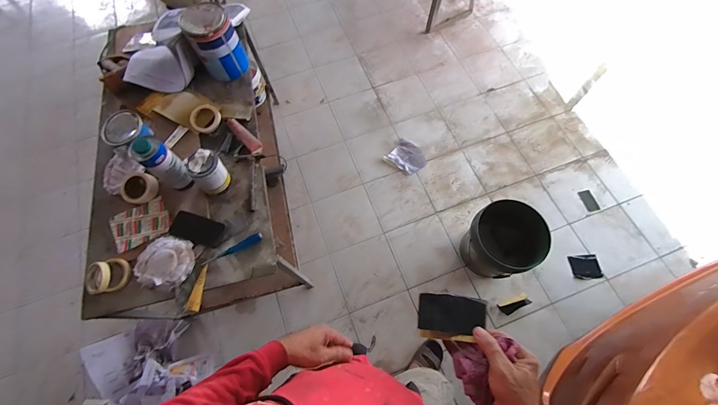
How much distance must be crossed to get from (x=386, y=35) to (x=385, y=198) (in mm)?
1192

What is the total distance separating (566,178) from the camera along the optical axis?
65.20 inches

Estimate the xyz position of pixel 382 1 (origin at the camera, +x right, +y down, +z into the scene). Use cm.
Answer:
(17.0, -144.4, 221.4)

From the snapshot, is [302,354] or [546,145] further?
[546,145]

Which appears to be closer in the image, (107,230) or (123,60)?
(107,230)

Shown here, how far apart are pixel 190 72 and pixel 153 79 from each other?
5.29 inches

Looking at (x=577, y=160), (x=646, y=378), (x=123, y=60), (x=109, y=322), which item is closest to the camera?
(x=646, y=378)

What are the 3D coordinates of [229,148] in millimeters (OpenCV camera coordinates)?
(-460, -191, 1094)

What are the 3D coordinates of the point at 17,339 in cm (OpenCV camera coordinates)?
(-163.0, 65.4, 146.5)

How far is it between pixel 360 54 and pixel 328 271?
1.420 meters

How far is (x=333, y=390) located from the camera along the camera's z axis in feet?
1.244

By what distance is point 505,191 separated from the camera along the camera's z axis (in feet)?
5.390

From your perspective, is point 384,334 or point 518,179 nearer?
point 384,334

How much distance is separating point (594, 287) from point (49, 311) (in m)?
2.613

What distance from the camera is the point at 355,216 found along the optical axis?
1.638 metres

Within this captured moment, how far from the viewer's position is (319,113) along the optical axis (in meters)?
1.876

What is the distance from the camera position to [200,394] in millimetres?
441

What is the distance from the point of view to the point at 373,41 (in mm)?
2068

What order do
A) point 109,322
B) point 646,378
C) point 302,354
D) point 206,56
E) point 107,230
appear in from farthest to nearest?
point 109,322, point 206,56, point 107,230, point 646,378, point 302,354

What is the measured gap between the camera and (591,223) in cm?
155.4

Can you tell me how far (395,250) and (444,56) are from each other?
1.324m

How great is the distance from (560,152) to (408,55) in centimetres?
110.2

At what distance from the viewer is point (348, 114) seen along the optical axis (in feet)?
6.148
